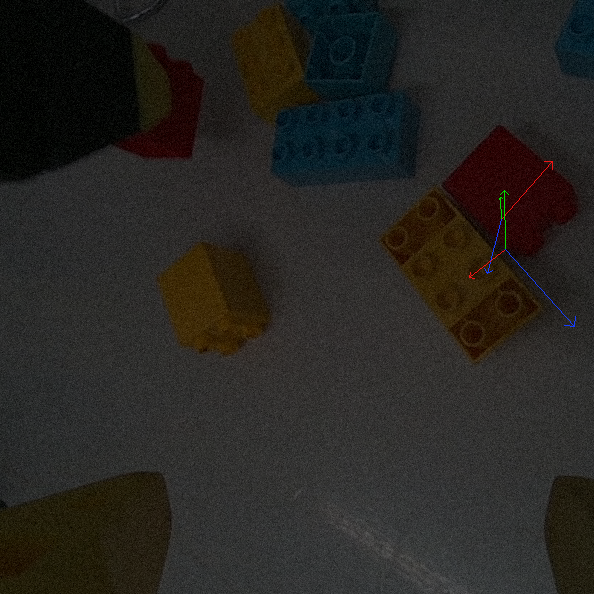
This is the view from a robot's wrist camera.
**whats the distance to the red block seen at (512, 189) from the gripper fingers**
5.8 in.

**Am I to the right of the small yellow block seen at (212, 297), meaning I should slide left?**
Yes.

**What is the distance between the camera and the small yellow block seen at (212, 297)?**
9.7 in.

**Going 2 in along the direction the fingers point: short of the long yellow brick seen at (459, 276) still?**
Yes.

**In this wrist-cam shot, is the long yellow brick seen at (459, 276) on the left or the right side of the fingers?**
Right.

